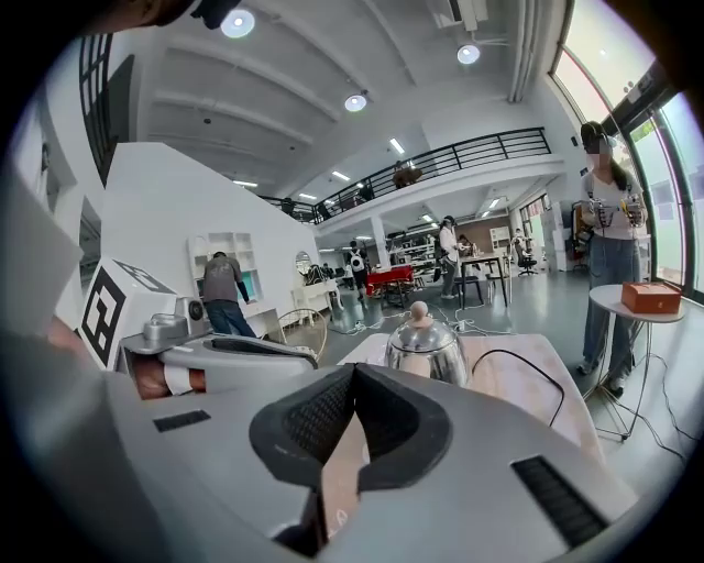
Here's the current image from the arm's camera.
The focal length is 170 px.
[request] How far away from the viewer does point (429,199) sit? Reply in plain English.
[reply] Relative to the camera, point (429,199) sits at a depth of 13.2 ft.
[request] For point (391,200) and the shiny steel kettle, which is farther from the camera? Reply in plain English.
[reply] From the camera's viewpoint, the farther of point (391,200) and the shiny steel kettle is point (391,200).
